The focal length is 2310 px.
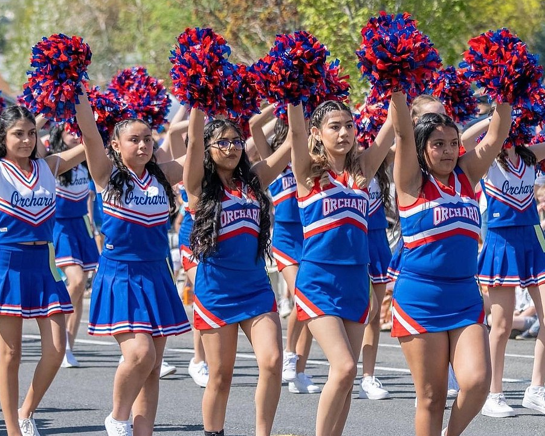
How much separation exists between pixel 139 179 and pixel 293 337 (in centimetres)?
578

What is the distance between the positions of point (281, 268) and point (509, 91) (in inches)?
233

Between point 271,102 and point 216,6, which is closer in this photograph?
point 271,102

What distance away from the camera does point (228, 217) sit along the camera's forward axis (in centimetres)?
1211

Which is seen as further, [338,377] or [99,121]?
[99,121]

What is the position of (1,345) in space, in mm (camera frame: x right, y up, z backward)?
(-1565, -735, -13330)

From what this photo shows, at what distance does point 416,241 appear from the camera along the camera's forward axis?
1133 centimetres

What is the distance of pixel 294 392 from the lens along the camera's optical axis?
17.8 meters

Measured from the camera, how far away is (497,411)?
15601 millimetres

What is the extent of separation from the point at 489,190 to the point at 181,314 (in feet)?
12.4

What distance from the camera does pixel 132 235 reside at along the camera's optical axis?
12.7m

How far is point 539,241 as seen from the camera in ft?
52.9

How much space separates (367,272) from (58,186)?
326 inches

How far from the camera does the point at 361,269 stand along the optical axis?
39.6 feet

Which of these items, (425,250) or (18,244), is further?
(18,244)

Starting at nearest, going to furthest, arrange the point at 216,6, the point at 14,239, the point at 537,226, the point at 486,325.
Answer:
the point at 486,325 < the point at 14,239 < the point at 537,226 < the point at 216,6

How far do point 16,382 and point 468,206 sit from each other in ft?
10.7

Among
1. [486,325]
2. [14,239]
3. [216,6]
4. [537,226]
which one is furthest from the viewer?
[216,6]

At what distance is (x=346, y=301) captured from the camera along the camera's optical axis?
11.8 m

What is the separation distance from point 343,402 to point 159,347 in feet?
4.99

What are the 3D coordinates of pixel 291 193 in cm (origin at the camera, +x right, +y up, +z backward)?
(15, 19, -1777)

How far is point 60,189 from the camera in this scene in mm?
20236

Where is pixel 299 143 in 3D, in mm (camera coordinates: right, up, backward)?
(137, 379, -11730)
